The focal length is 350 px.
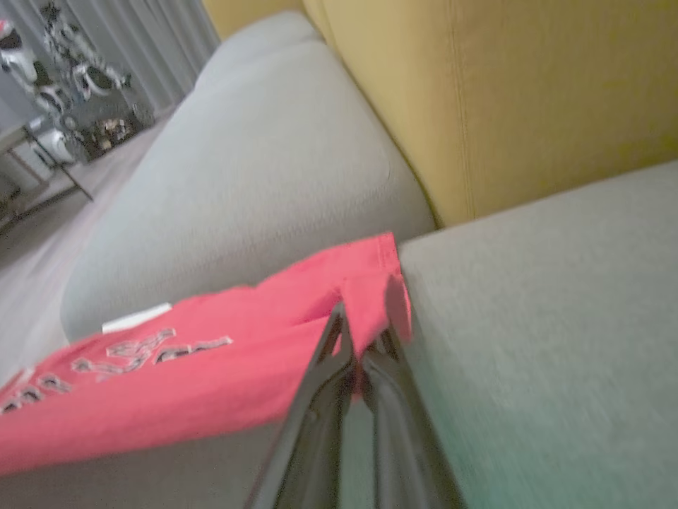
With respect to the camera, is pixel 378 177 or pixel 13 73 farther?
pixel 13 73

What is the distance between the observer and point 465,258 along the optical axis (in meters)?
0.255

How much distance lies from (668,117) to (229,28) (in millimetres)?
2617

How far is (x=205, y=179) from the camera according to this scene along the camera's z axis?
0.561 metres

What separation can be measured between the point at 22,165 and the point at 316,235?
10.415ft

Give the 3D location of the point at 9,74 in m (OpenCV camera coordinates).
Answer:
(-2.646, -1.446, 2.891)

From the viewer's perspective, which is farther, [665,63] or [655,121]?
[655,121]

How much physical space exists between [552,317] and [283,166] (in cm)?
41.6

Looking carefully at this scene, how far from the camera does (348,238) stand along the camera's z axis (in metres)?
0.441

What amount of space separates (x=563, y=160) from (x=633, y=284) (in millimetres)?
218

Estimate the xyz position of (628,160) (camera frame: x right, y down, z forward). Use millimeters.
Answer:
(318, -104, 369)

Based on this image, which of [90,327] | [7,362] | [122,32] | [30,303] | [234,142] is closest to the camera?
[90,327]

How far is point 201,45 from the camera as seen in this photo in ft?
10.163

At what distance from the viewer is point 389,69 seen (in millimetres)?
466

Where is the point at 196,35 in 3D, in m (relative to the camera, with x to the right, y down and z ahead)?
(-1.179, -1.813, 3.053)

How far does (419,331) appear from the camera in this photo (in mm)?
213

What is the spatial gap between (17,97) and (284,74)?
11.047ft

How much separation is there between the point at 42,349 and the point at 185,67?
2860mm

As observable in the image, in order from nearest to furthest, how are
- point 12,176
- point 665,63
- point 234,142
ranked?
point 665,63, point 234,142, point 12,176

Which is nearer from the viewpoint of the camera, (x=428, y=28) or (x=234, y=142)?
(x=428, y=28)

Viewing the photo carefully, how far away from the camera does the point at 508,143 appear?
349 millimetres

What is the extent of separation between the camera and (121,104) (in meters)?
2.822

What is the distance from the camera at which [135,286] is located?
0.467 meters
